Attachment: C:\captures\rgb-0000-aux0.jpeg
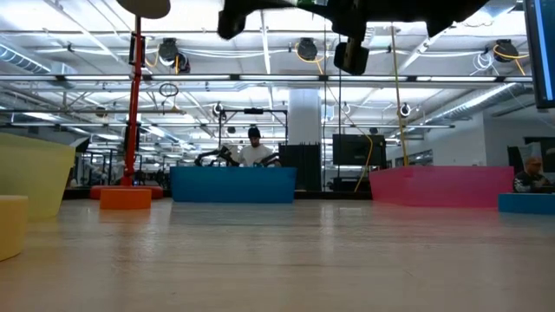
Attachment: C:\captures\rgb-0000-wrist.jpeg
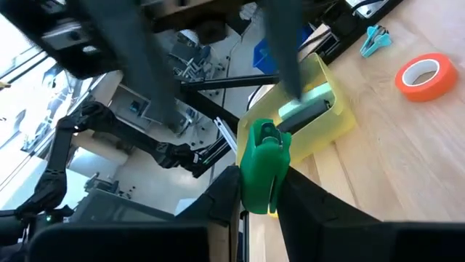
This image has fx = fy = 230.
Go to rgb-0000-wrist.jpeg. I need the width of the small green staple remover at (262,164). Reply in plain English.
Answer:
1.8 cm wide.
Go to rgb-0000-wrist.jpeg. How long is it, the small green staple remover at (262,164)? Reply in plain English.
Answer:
Estimated 3.6 cm.
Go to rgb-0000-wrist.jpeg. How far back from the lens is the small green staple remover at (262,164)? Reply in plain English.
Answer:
Its depth is about 8.5 cm.
